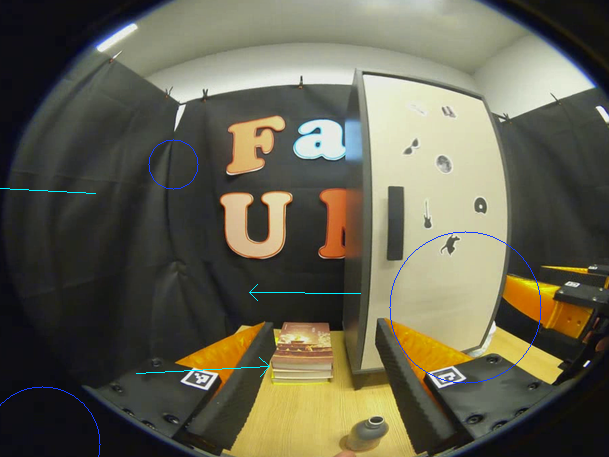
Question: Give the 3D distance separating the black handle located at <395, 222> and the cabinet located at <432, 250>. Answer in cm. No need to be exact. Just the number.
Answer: 12

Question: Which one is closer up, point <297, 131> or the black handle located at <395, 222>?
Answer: black handle located at <395, 222>

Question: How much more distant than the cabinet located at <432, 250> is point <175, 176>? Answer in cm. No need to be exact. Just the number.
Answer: 53

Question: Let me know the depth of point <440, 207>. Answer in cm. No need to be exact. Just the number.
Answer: 39

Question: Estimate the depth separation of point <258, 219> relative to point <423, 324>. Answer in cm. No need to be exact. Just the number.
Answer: 56

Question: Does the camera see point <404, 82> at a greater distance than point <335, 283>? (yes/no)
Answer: No

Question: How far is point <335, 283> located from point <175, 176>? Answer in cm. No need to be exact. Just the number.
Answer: 96

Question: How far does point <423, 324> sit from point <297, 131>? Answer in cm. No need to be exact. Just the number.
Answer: 103

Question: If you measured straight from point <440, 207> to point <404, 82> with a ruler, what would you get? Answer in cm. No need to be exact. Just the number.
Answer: 37

